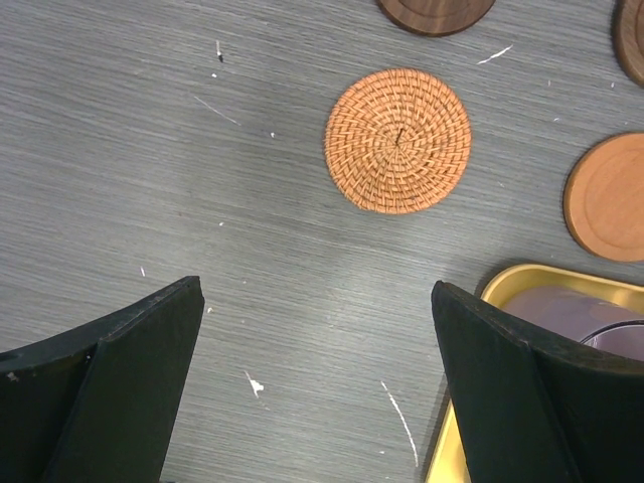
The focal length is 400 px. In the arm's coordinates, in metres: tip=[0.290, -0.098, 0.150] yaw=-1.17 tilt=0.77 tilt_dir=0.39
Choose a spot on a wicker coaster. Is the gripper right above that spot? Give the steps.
Wicker coaster: at (398, 135)
Going straight down, the gripper lands at: (315, 244)
Gap right in the image ~ 0.055 m
Gap up in the image ~ 0.077 m
Image right, in the arm's axes = (cos(yaw), sin(yaw)) = (cos(-1.17), sin(-1.17)) = (0.390, -0.921)
Image up, in the arm's axes = (-sin(yaw), cos(yaw)) = (0.921, 0.390)
Move = gap right * image right + gap up * image up = 0.055 * (0.390, -0.921) + 0.077 * (0.921, 0.390) = (0.092, -0.021) m
New position = tip + move = (0.290, -0.098) + (0.092, -0.021) = (0.382, -0.119) m
Distance to move = sqrt(0.092**2 + (-0.021)**2) = 0.094 m
Lined up (within 0.02 m)? 0.094 >= 0.02, so no
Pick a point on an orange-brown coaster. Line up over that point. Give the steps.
Orange-brown coaster: at (605, 190)
Going straight down, the gripper lands at: (315, 244)
Gap right in the image ~ 0.200 m
Gap up in the image ~ 0.042 m
Image right, in the arm's axes = (cos(yaw), sin(yaw)) = (cos(-1.17), sin(-1.17)) = (0.390, -0.921)
Image up, in the arm's axes = (-sin(yaw), cos(yaw)) = (0.921, 0.390)
Move = gap right * image right + gap up * image up = 0.200 * (0.390, -0.921) + 0.042 * (0.921, 0.390) = (0.117, -0.168) m
New position = tip + move = (0.290, -0.098) + (0.117, -0.168) = (0.407, -0.266) m
Distance to move = sqrt(0.117**2 + (-0.168)**2) = 0.205 m
Lined up before moving (within 0.02 m)? 0.205 >= 0.02, so no
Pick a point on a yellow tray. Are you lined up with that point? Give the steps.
Yellow tray: at (448, 468)
Going straight down, the gripper lands at: (315, 244)
Gap right in the image ~ 0.107 m
Gap up in the image ~ -0.177 m
Image right, in the arm's axes = (cos(yaw), sin(yaw)) = (cos(-1.17), sin(-1.17)) = (0.390, -0.921)
Image up, in the arm's axes = (-sin(yaw), cos(yaw)) = (0.921, 0.390)
Move = gap right * image right + gap up * image up = 0.107 * (0.390, -0.921) + (-0.177) * (0.921, 0.390) = (-0.121, -0.168) m
New position = tip + move = (0.290, -0.098) + (-0.121, -0.168) = (0.169, -0.266) m
Distance to move = sqrt((-0.121)**2 + (-0.168)**2) = 0.207 m
Lined up (within 0.02 m)? 0.207 >= 0.02, so no
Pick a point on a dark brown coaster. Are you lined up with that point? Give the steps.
Dark brown coaster: at (426, 17)
Going straight down, the gripper lands at: (315, 244)
Gap right in the image ~ 0.069 m
Gap up in the image ~ 0.151 m
Image right, in the arm's axes = (cos(yaw), sin(yaw)) = (cos(-1.17), sin(-1.17)) = (0.390, -0.921)
Image up, in the arm's axes = (-sin(yaw), cos(yaw)) = (0.921, 0.390)
Move = gap right * image right + gap up * image up = 0.069 * (0.390, -0.921) + 0.151 * (0.921, 0.390) = (0.166, -0.005) m
New position = tip + move = (0.290, -0.098) + (0.166, -0.005) = (0.456, -0.103) m
Distance to move = sqrt(0.166**2 + (-0.005)**2) = 0.166 m
Lined up (within 0.02 m)? 0.166 >= 0.02, so no
